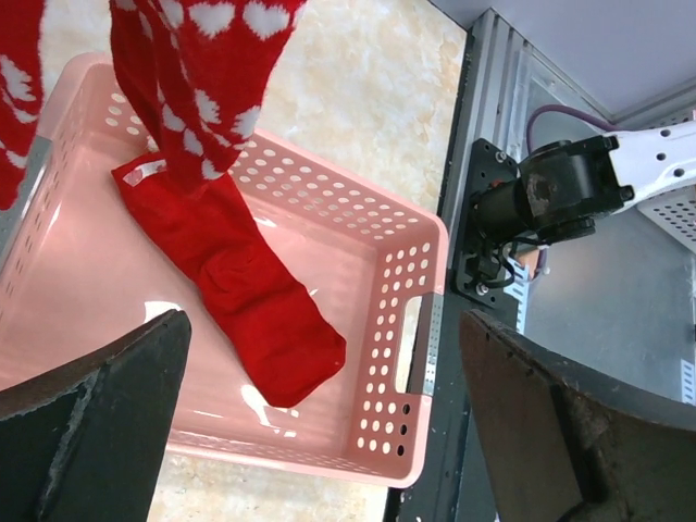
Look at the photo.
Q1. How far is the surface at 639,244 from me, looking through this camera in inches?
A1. Around 28.6 in.

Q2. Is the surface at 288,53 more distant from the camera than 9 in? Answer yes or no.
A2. Yes.

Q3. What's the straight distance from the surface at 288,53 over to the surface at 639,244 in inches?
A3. Around 23.4 in.

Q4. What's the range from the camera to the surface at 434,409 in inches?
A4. Around 17.9 in.

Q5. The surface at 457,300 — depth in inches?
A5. Around 19.7 in.

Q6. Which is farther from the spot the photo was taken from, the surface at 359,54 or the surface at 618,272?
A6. The surface at 618,272.

